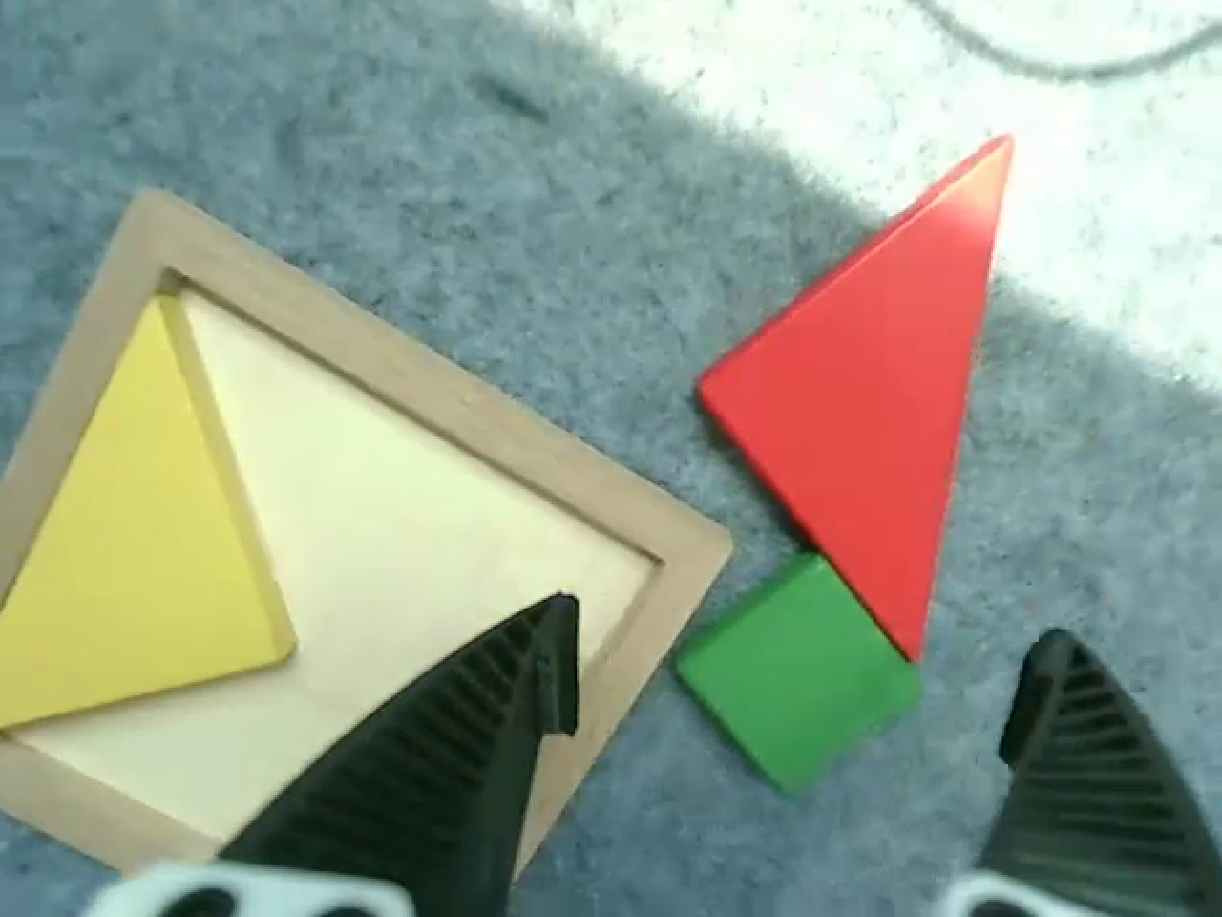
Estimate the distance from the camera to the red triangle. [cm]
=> about 15.4cm
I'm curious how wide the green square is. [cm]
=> about 3.6cm
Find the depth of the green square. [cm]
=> about 16.5cm
